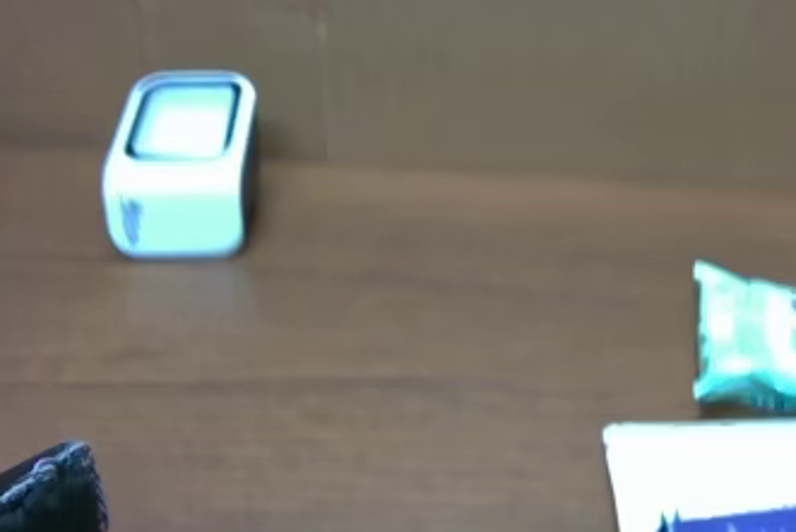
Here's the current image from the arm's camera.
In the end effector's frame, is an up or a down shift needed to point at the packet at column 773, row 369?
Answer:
Down
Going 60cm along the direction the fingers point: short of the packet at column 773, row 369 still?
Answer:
No
